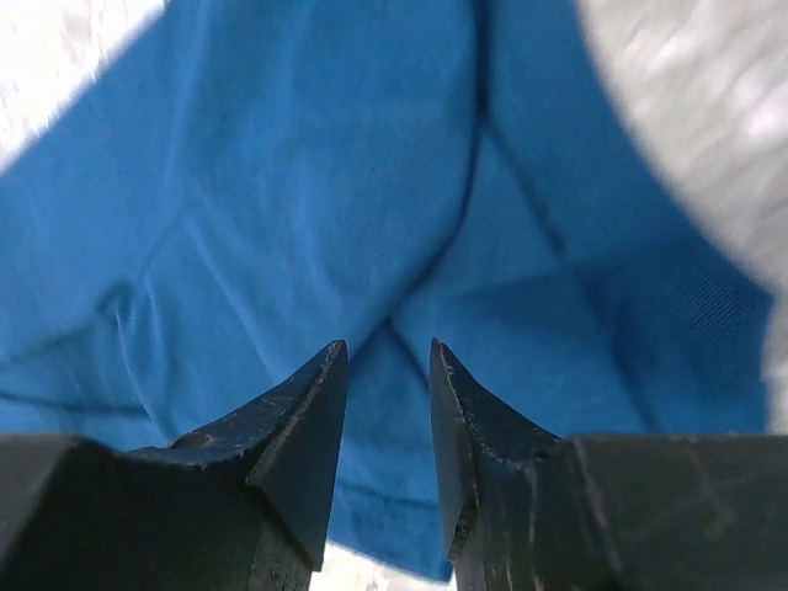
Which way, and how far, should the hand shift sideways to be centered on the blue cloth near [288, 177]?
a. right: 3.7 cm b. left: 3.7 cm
b.
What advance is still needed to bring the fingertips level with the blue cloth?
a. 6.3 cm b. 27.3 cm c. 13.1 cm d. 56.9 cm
a.
